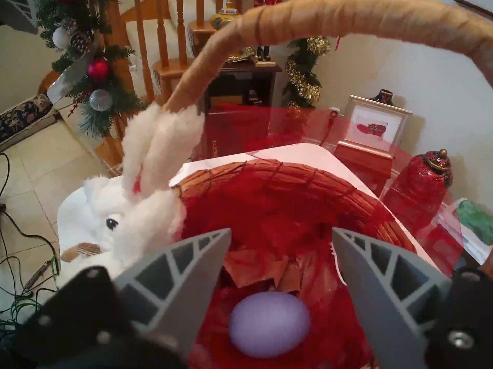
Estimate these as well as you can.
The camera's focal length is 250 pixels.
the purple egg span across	0.05m
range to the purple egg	0.14m
